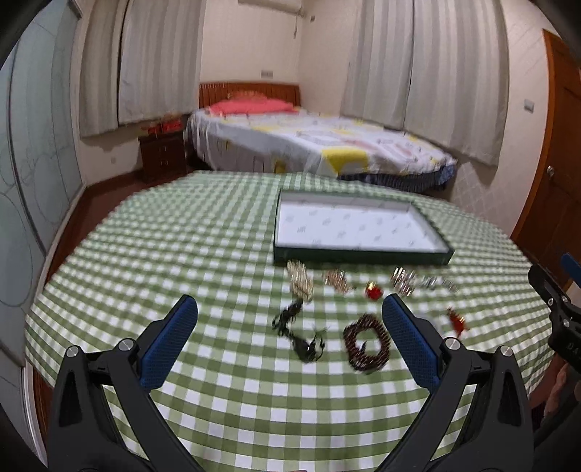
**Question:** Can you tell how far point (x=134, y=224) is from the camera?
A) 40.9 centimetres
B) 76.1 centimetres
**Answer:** A)

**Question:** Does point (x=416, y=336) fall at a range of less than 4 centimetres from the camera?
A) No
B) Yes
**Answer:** A)

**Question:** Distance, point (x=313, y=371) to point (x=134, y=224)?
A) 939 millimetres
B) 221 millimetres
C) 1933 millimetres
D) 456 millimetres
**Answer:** D)

